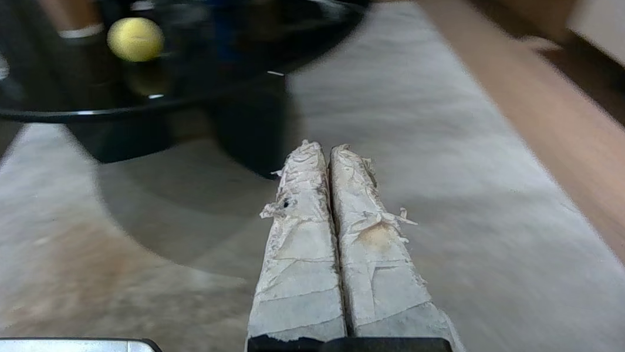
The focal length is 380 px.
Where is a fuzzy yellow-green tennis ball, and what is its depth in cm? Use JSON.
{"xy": [134, 35], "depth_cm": 56.6}
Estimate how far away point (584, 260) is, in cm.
80.2
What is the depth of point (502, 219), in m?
0.88
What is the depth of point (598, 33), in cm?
120.1
